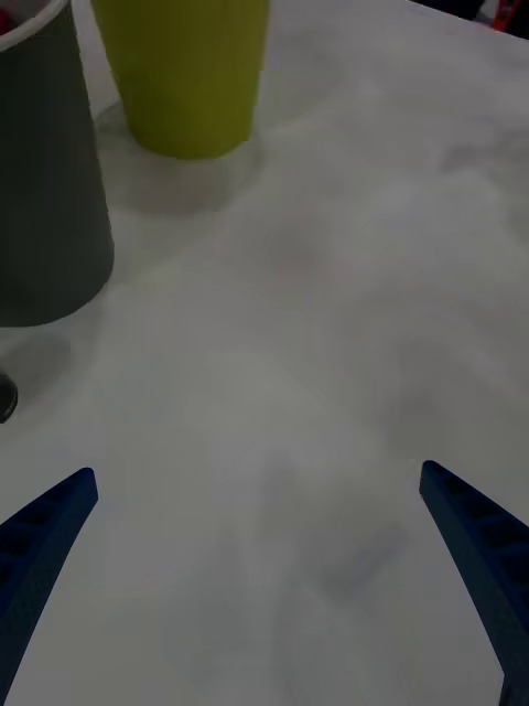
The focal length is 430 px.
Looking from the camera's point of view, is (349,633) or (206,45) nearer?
(349,633)

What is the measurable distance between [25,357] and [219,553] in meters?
0.229

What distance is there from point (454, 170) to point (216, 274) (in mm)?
345

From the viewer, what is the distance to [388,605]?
30.0 cm

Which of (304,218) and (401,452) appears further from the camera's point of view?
(304,218)

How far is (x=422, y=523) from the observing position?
1.082 ft

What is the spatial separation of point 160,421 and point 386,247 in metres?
0.301

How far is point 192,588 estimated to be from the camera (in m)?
0.294

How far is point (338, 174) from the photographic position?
519 mm

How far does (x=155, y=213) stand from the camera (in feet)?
1.517

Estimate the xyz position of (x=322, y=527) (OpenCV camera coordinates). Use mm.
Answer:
(44, 128, 321)

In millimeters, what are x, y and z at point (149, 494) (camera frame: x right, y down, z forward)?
(-85, 104, 322)

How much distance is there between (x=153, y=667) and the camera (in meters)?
0.270

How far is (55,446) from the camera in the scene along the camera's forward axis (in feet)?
1.095

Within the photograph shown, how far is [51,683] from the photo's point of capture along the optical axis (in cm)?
26.3

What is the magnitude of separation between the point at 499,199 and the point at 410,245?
15.3cm

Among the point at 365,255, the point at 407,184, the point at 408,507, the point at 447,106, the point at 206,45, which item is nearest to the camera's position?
the point at 408,507

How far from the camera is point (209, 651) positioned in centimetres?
27.7

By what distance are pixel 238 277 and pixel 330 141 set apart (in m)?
0.252

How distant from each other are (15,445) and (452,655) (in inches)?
13.66

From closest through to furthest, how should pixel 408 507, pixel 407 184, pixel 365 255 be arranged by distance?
pixel 408 507 → pixel 365 255 → pixel 407 184

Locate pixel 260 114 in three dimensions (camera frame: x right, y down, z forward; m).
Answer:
(-0.003, -0.316, 0.564)

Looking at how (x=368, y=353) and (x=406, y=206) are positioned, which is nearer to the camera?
(x=368, y=353)
